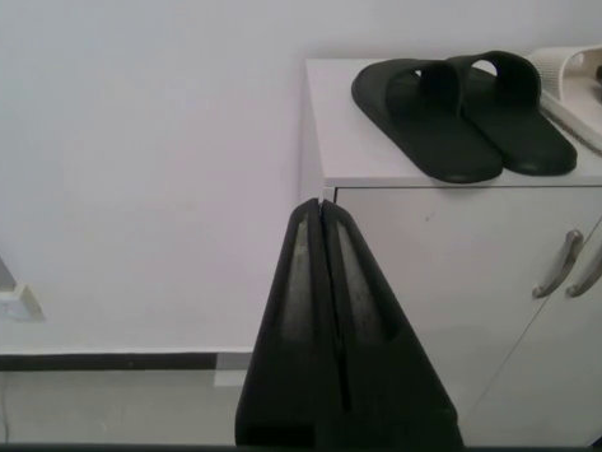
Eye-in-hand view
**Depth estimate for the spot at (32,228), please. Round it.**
The camera is 0.73 metres from the spot at (32,228).

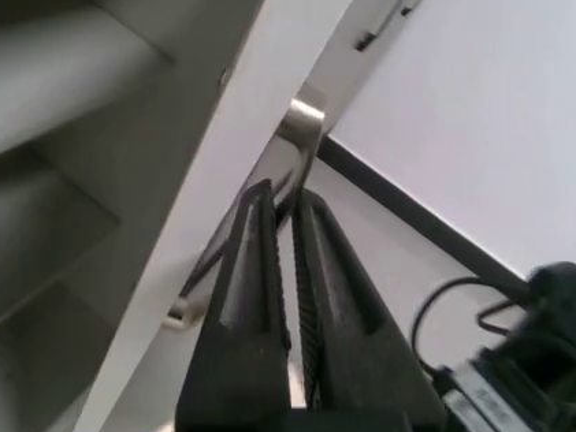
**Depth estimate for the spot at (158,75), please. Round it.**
The camera is 0.32 metres from the spot at (158,75).

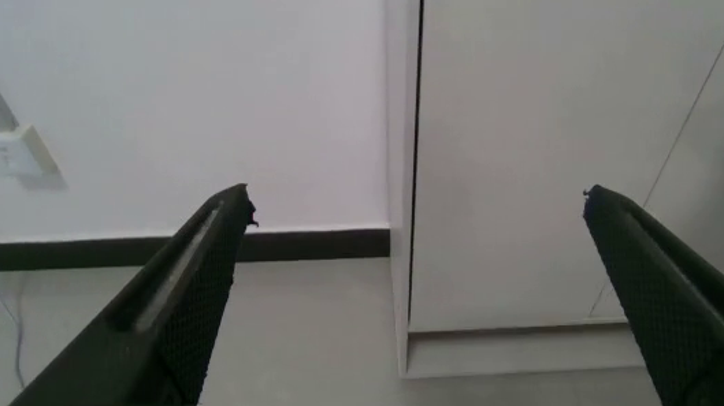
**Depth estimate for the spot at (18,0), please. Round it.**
The camera is 0.60 metres from the spot at (18,0).

